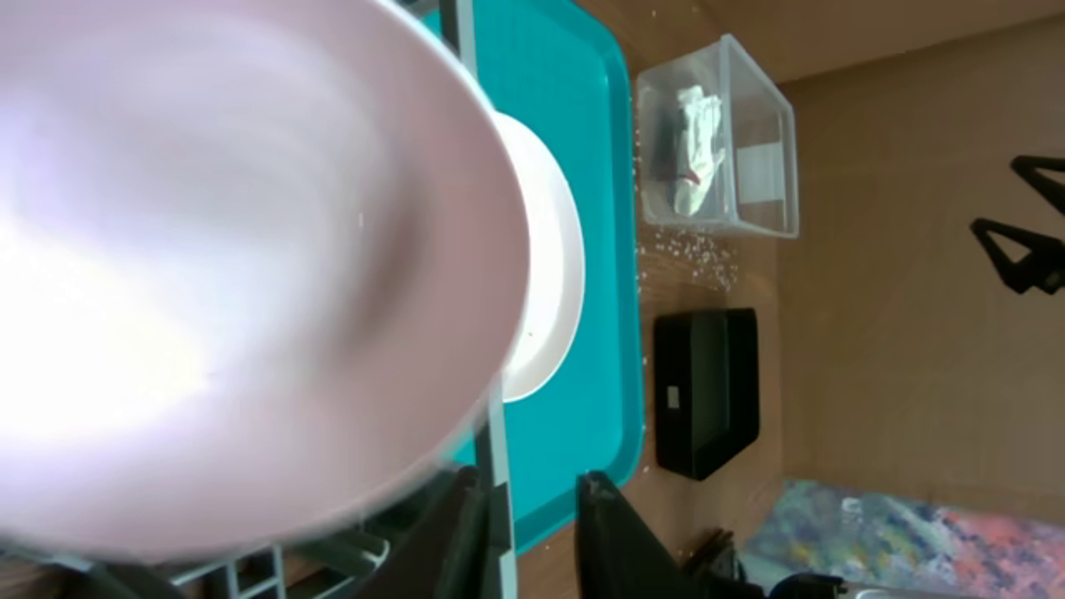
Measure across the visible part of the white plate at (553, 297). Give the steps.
True size ≈ 17.2 cm
Edge pixels: (539, 141), (545, 384)
Size in the image = √((545 − 539)² + (384 − 141)²) = 243 px
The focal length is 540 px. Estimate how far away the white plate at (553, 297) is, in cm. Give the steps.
Distance from the camera = focal length × true size / size in the image = 540 × 17.2 / 243 = 38.2 cm
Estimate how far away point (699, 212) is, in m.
0.54
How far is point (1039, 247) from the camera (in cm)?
55.5
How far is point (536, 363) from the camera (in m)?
0.39
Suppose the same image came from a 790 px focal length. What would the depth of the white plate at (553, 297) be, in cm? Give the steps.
Distance from the camera = focal length × true size / size in the image = 790 × 17.2 / 243 = 55.9 cm
